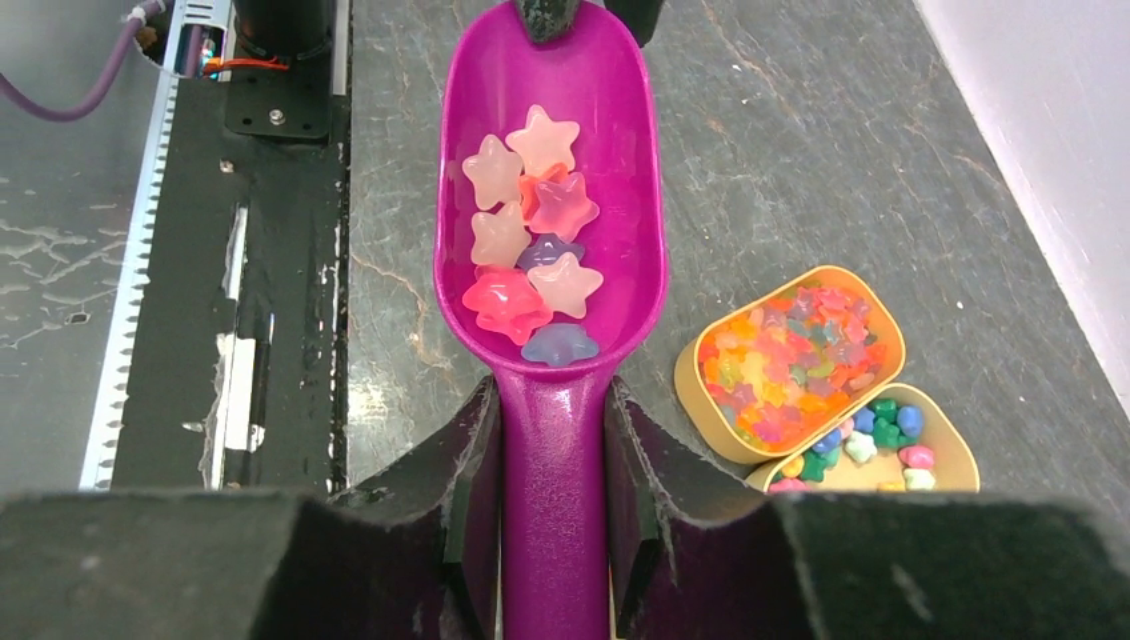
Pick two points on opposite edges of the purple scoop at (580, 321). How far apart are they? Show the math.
True span ~ 4.9 cm
Edges: (447, 321), (656, 321)
Span in pixels = 656 - 447 = 209 px
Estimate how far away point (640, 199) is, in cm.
15.5
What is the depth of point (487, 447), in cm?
10.1
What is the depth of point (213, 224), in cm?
38.1
